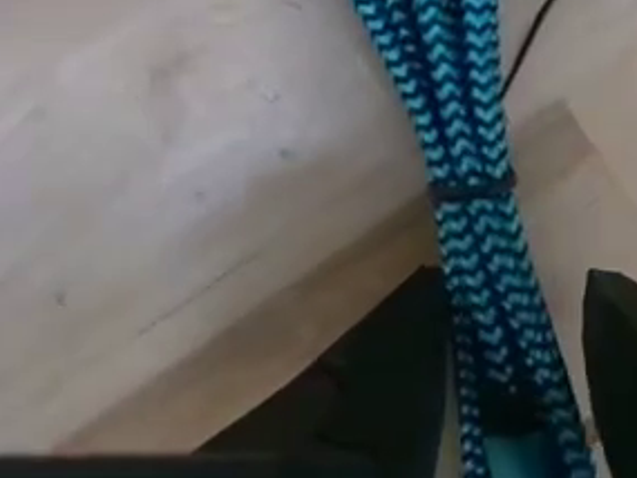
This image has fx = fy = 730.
Depth order question: does the surface at (246, 226) come after the surface at (365, 333) going away from the camera? Answer yes or no.
Yes.
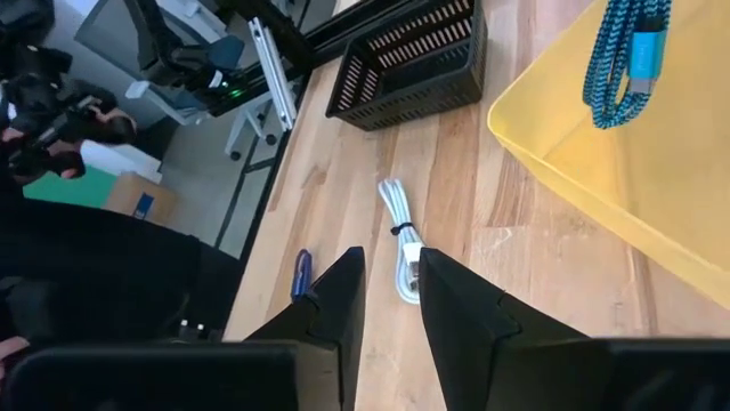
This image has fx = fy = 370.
Depth order question: does the surface at (179, 115) come after the surface at (488, 192) going away from the camera? Answer yes or no.
Yes.
